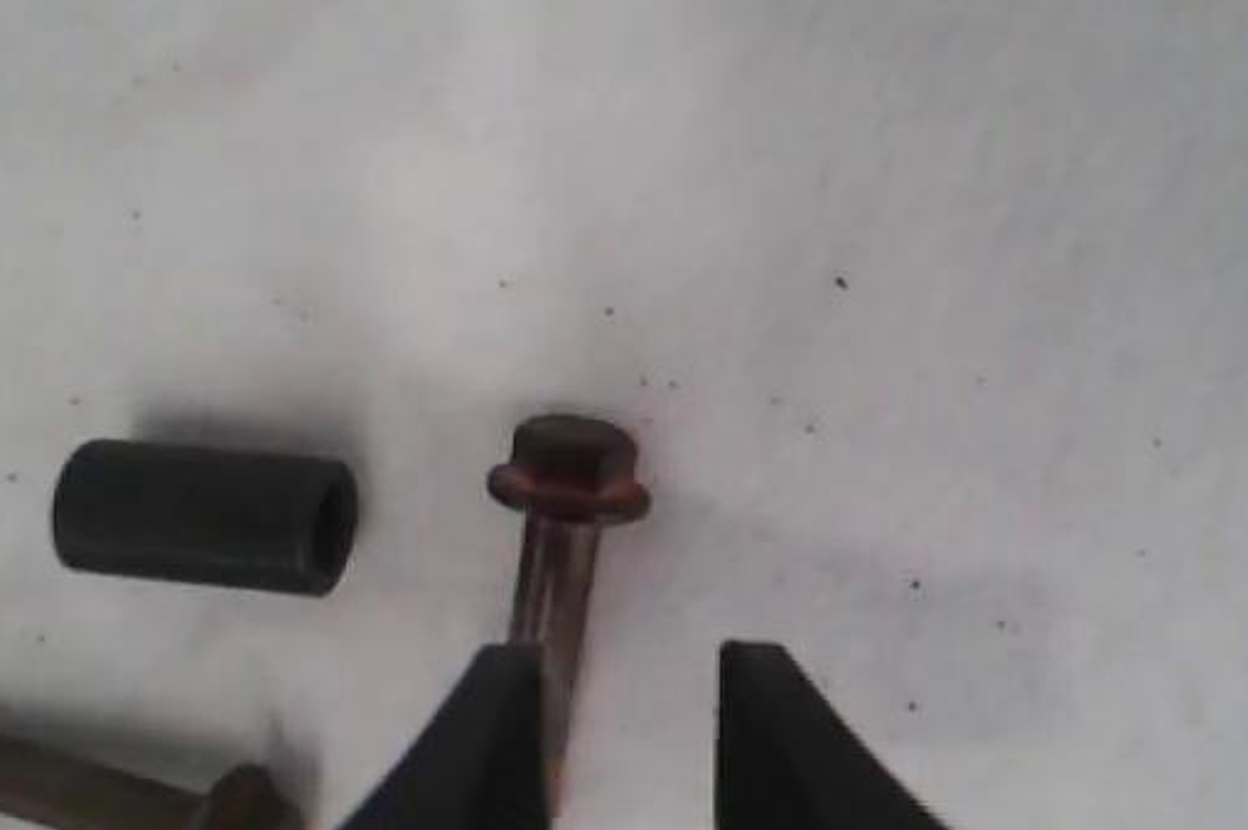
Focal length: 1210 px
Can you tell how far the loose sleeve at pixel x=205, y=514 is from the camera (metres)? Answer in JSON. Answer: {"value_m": 0.15}
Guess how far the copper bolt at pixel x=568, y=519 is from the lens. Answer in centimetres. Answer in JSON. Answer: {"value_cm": 15}
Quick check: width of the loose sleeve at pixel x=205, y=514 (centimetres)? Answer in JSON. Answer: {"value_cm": 2}
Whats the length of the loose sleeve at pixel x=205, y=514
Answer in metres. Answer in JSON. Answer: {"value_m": 0.04}
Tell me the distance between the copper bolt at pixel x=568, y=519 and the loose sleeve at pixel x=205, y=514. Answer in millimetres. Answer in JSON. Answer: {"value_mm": 45}
